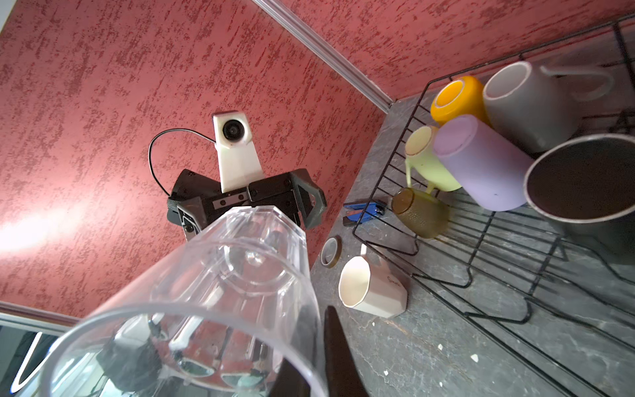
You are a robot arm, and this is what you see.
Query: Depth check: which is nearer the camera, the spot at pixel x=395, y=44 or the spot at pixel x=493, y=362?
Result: spot at pixel x=493, y=362
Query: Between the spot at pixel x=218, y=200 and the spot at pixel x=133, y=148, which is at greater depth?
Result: spot at pixel x=133, y=148
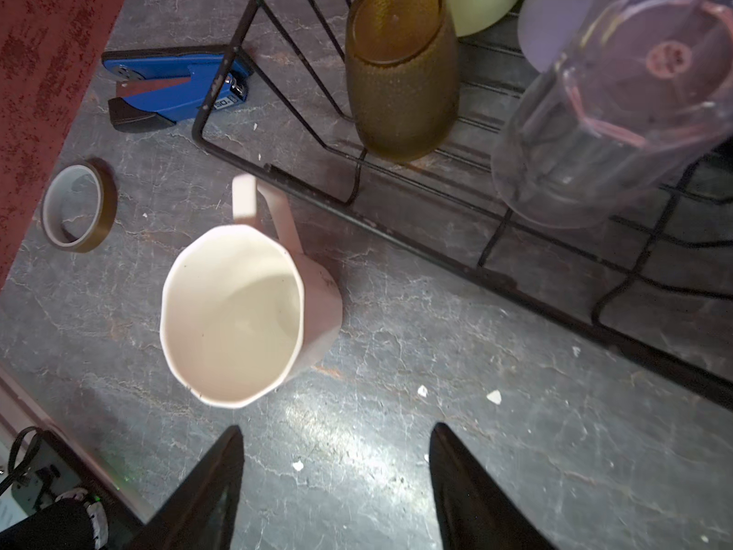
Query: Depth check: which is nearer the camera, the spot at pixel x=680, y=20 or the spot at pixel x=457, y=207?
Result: spot at pixel x=680, y=20
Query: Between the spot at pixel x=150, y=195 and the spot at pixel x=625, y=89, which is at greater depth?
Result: spot at pixel x=150, y=195
